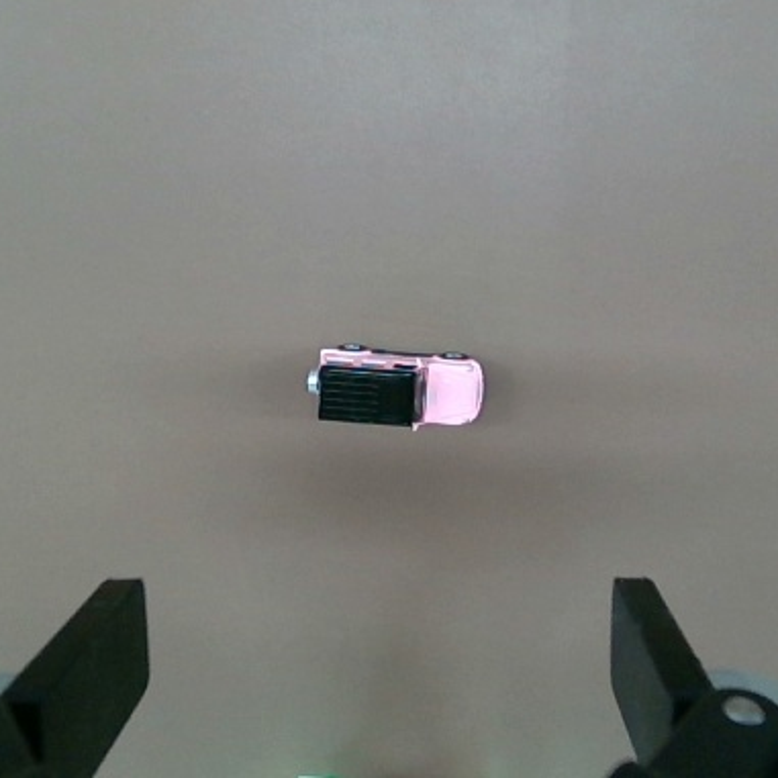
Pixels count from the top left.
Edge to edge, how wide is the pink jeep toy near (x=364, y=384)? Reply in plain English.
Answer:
To grasp the pink jeep toy near (x=364, y=384), the gripper must open about 5.1 cm.
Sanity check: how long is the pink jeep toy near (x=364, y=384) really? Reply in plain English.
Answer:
The maximum extent of the pink jeep toy near (x=364, y=384) is roughly 13.1 cm.
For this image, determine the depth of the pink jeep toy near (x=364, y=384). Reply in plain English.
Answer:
Seen from the camera, the pink jeep toy near (x=364, y=384) lies at a depth of 57.7 cm.
